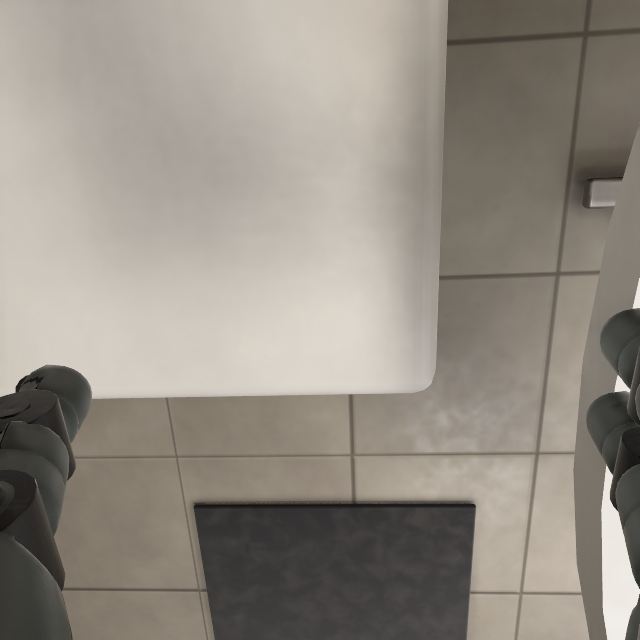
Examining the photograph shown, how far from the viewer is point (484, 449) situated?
104.7 centimetres

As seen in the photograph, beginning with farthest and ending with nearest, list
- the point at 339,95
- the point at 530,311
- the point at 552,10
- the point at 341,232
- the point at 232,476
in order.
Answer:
the point at 232,476 > the point at 530,311 > the point at 552,10 > the point at 341,232 > the point at 339,95

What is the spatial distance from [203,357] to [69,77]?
263 mm

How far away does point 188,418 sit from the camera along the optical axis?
1061 millimetres

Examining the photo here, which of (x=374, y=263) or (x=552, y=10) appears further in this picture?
(x=552, y=10)

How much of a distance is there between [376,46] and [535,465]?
96.3cm

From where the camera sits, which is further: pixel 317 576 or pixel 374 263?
pixel 317 576

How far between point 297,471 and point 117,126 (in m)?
0.862

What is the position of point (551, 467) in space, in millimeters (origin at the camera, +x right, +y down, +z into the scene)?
(507, 323, 1053)

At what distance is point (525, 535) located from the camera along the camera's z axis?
3.659ft

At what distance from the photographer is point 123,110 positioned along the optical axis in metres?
0.399

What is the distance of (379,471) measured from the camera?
107.9cm

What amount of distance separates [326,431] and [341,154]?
2.478 feet

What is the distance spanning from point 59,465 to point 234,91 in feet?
1.194

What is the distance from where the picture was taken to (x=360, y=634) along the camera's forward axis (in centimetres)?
122.2

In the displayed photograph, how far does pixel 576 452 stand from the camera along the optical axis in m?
0.209

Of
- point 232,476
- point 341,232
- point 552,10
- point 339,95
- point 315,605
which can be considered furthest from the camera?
point 315,605

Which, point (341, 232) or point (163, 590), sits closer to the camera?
point (341, 232)

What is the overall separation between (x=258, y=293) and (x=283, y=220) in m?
0.071

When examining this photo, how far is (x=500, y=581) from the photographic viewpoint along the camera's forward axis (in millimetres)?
1163

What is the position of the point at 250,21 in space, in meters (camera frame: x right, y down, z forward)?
(-0.054, -0.232, 0.373)

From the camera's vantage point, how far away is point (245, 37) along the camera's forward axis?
377mm

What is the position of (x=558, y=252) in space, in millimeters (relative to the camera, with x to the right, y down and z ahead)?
(447, -127, 901)
